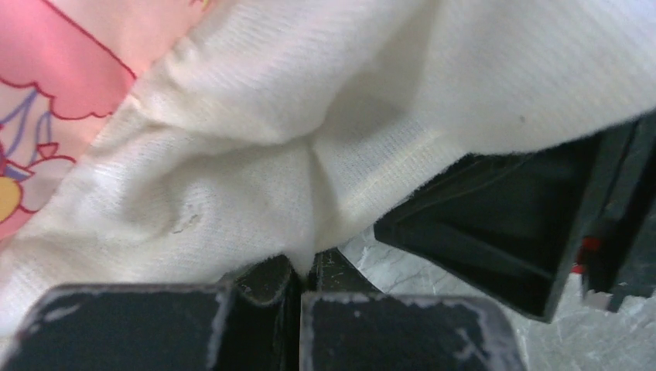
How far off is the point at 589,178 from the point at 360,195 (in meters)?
0.06

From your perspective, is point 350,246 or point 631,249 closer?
point 631,249

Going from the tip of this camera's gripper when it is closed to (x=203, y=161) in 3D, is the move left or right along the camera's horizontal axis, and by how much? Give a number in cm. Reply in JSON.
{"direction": "left", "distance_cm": 2.4}

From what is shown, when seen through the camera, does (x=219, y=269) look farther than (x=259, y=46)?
Yes

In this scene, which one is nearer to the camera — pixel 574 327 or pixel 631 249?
pixel 631 249

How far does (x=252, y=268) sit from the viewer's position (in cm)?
8.9

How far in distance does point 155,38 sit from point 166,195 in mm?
34

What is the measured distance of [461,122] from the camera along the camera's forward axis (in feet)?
0.25

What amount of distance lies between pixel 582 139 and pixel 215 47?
100mm

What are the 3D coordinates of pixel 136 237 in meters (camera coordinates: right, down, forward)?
(-0.045, 0.012, 0.079)

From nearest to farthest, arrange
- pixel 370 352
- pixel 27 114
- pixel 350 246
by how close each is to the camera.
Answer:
pixel 370 352
pixel 27 114
pixel 350 246

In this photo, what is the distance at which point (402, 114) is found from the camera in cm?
8.2

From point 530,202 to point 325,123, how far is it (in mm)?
79

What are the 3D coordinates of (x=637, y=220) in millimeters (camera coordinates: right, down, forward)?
(92, 10, 98)

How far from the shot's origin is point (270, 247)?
0.300ft

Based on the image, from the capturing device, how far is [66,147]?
6.7 centimetres

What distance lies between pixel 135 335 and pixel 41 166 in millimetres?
55

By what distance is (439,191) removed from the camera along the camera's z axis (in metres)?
0.13

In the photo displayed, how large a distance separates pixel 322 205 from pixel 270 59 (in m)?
0.05

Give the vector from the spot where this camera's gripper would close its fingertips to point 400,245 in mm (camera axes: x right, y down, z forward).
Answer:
(41, 10, 10)

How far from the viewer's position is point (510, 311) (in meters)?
0.21

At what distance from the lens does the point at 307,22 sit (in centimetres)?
6.1

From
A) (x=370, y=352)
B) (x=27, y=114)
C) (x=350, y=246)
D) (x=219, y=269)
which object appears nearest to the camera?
(x=370, y=352)

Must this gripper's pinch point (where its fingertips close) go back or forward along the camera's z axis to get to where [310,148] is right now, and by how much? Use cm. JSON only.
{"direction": "back", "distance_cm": 6.0}

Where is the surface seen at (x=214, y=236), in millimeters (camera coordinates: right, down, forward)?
(-28, 12, 82)

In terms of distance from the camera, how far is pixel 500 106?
66mm

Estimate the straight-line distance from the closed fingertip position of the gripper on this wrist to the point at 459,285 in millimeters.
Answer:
119
